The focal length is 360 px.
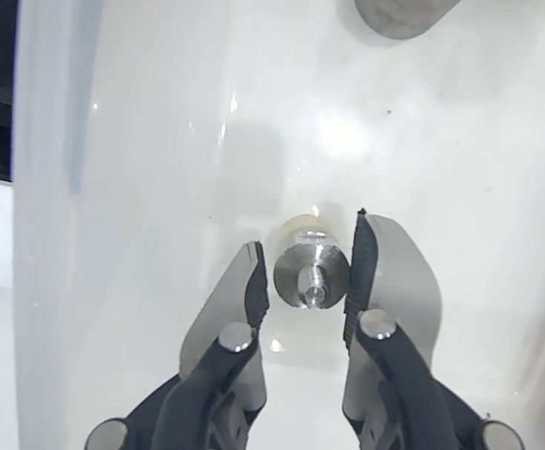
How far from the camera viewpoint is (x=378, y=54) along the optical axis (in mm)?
139

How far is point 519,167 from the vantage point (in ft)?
0.467

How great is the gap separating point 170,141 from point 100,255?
0.196 ft

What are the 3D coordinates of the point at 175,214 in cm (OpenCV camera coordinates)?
(-4.2, -0.4, 15.8)

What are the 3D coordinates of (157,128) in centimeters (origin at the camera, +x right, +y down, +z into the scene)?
(-4.6, -3.8, 15.0)

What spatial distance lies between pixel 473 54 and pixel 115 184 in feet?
0.513

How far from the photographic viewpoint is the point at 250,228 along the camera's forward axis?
15.8 cm

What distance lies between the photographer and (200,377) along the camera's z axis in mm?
78

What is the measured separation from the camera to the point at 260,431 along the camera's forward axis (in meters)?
0.178

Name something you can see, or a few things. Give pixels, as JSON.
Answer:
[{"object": "stepped metal stud", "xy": [311, 283]}]

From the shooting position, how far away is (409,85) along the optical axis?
14.0cm

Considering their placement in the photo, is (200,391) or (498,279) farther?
(498,279)

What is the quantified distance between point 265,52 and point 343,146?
0.047 meters

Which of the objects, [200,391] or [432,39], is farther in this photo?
[432,39]

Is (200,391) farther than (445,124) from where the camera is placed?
No

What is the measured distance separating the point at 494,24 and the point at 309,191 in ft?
0.333

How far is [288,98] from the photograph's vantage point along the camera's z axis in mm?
146

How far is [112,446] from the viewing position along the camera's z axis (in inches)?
2.72
